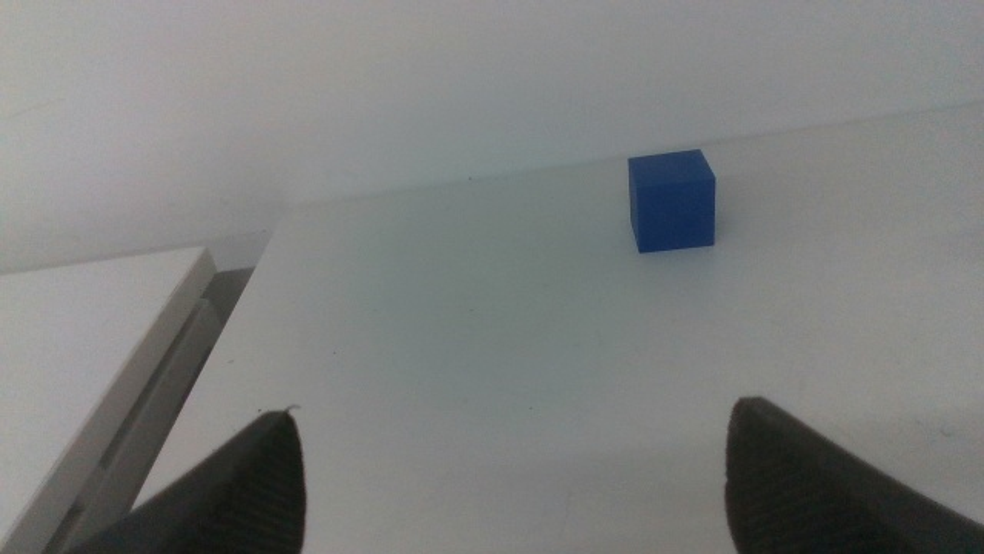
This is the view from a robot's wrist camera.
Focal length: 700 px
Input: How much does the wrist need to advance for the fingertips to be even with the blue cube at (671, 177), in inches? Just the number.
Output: 13.3
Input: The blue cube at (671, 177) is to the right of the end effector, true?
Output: yes
